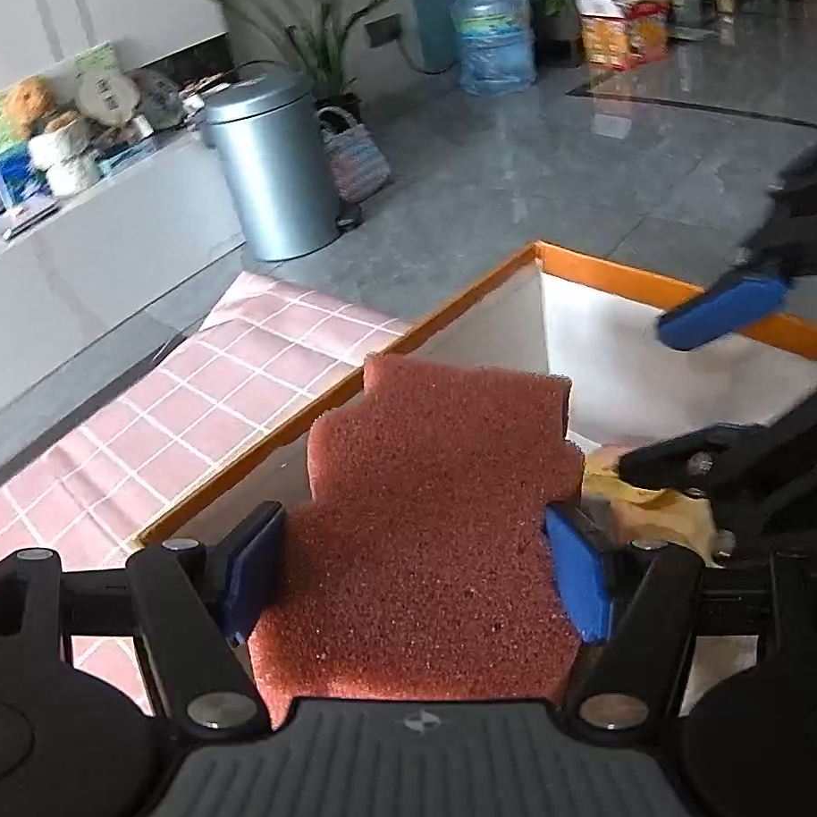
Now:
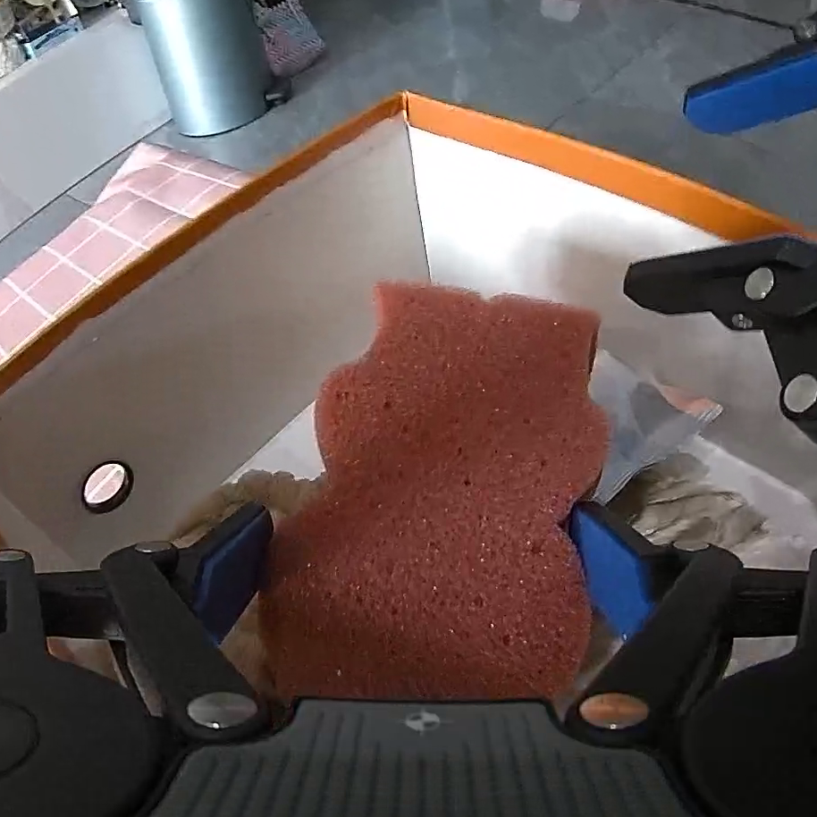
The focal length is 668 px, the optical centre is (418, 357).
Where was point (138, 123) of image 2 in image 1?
[212, 245]
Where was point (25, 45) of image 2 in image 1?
[100, 163]
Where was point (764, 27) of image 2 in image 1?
[805, 129]
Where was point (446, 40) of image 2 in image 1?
[505, 162]
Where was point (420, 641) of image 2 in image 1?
hidden
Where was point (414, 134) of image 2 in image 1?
[537, 279]
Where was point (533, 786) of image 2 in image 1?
on the gripper
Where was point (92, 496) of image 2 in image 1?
hidden
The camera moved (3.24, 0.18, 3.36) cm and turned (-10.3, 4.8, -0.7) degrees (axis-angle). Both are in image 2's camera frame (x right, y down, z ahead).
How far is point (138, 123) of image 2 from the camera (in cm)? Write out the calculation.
Match in image 1: (212, 245)
Lens distortion: too large to triangulate
Depth ~ 139.6 cm
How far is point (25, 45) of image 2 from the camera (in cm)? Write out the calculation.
Match in image 1: (100, 163)
Lens distortion: too large to triangulate
Depth ~ 116.7 cm
